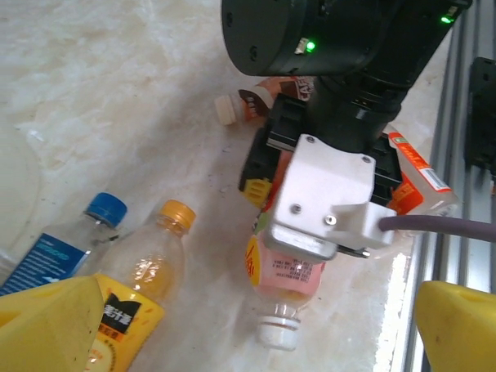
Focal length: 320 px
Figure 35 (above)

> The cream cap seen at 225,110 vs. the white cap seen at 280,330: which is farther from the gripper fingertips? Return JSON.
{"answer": "cream cap"}
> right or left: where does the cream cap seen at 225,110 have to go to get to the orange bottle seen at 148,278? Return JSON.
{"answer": "left"}
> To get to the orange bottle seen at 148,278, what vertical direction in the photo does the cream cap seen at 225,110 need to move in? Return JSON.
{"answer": "down"}
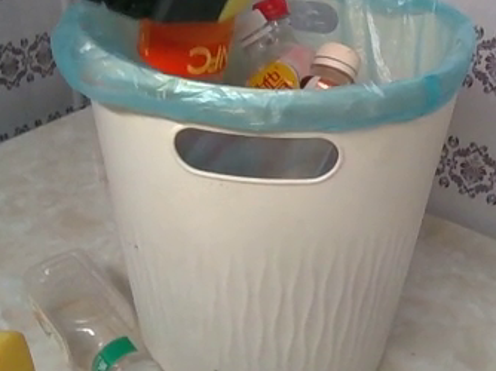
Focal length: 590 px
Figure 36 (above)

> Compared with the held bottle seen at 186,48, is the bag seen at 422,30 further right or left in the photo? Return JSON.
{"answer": "right"}
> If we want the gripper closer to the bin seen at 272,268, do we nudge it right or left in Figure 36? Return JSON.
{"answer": "left"}
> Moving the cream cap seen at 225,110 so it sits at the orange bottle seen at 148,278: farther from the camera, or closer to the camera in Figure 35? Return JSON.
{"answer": "closer"}
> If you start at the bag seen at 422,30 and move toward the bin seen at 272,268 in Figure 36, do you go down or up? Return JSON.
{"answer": "down"}
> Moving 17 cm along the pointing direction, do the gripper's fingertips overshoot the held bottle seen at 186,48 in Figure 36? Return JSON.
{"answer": false}
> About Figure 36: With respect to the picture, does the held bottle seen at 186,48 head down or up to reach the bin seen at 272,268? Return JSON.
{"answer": "down"}
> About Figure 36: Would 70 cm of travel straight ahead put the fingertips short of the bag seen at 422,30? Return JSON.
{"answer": false}
